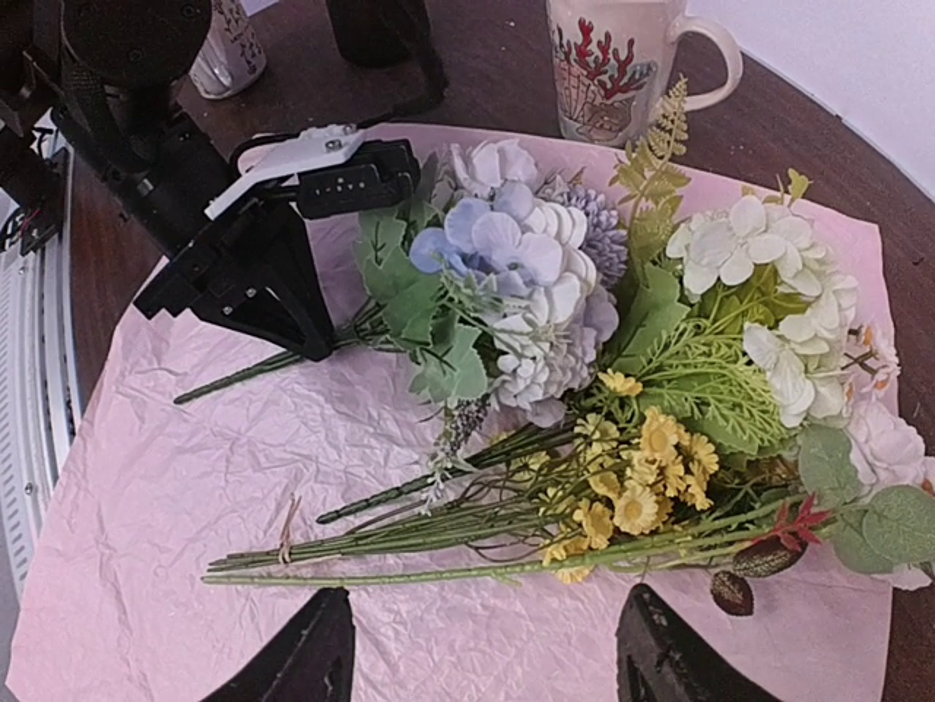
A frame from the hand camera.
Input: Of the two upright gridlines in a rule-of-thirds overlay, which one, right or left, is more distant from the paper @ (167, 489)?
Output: right
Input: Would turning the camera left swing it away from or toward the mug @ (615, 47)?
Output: away from
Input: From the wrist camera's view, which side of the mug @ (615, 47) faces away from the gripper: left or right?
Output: right
